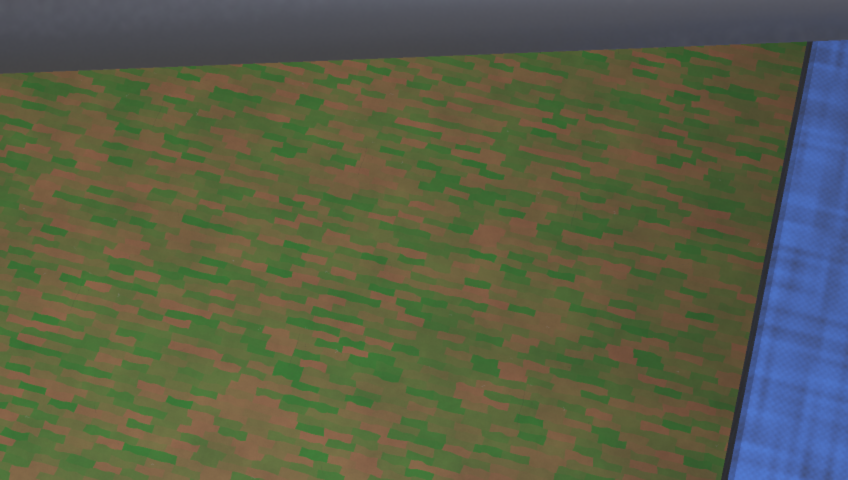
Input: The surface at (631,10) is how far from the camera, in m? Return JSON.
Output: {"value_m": 0.249}
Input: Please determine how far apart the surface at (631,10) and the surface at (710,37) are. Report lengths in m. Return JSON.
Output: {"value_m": 0.014}
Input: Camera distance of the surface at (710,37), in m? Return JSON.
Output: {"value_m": 0.252}
